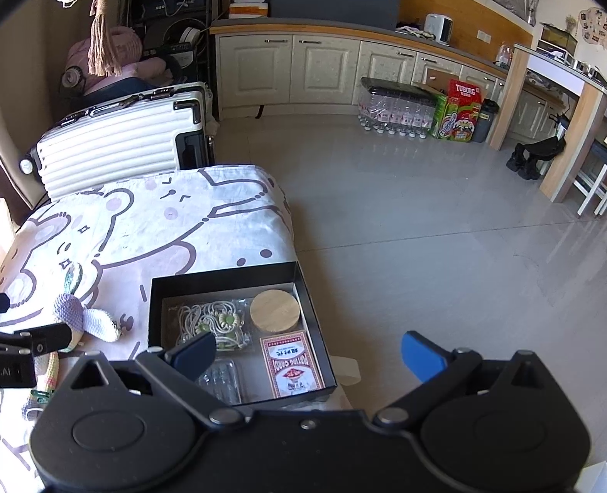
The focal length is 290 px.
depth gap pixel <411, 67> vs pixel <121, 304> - 90.9 cm
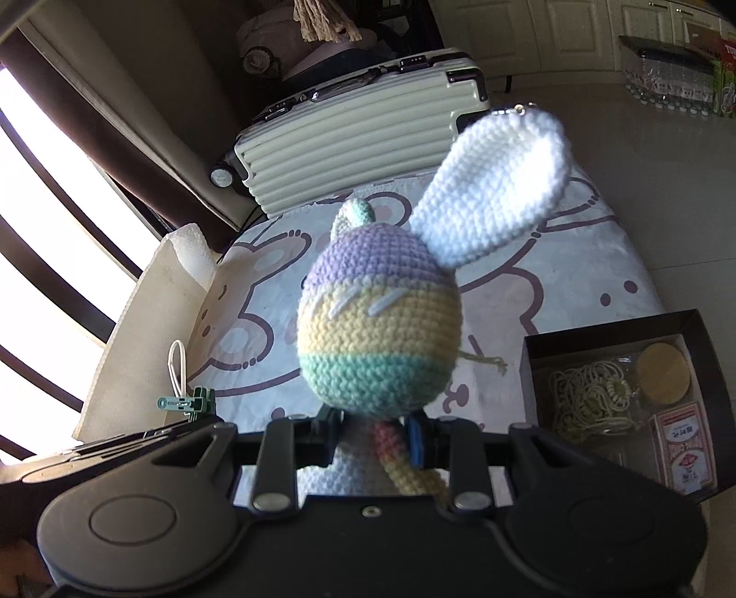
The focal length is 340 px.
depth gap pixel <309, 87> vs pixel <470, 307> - 22.9 cm
